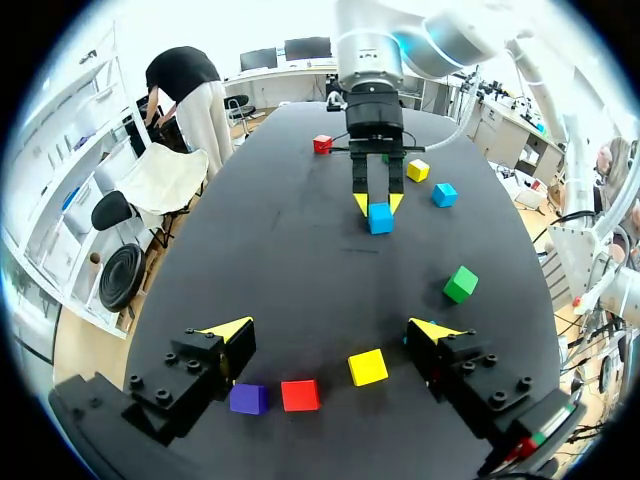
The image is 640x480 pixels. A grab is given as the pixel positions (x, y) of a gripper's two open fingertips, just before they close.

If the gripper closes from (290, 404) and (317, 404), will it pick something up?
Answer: No

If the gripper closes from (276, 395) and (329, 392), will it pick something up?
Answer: Yes

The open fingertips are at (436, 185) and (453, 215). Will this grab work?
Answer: Yes

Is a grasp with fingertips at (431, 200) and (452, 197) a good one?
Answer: Yes

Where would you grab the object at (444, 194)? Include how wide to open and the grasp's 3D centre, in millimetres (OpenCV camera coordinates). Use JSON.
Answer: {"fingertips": [[432, 187], [454, 212]], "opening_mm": 66, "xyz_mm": [201, -81, 330]}

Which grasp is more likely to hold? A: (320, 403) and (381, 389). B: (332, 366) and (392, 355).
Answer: B

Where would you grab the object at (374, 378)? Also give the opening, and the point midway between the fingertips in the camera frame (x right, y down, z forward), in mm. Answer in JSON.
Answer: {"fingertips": [[339, 375], [389, 361]], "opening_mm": 53, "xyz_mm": [36, 126, 185]}

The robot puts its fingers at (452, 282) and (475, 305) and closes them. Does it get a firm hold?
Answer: No

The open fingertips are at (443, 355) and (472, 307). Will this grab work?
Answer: No

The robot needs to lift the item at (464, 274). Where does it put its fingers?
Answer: [[445, 276], [469, 298]]

